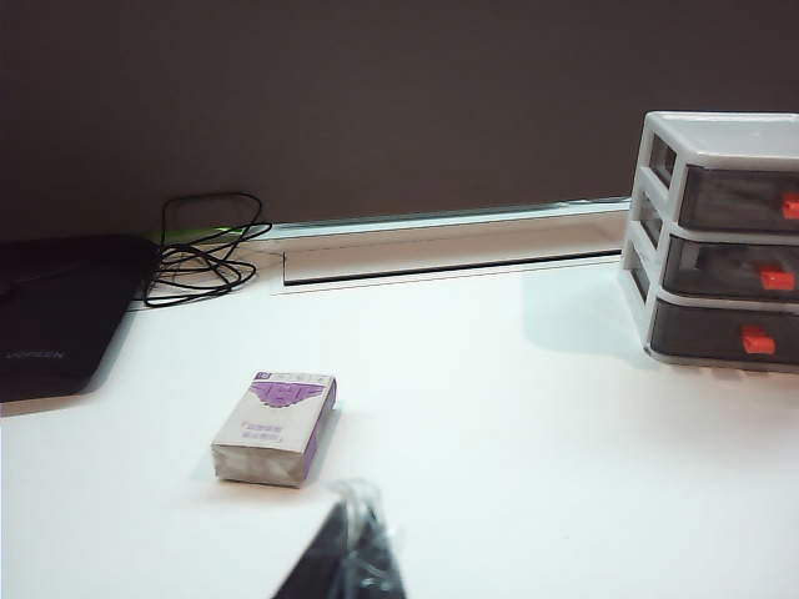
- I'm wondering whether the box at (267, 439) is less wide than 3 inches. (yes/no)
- Yes
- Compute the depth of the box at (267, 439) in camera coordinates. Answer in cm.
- 32.5 centimetres
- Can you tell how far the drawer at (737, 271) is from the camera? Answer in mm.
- 395 millimetres
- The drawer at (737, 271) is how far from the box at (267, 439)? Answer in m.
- 0.331 metres
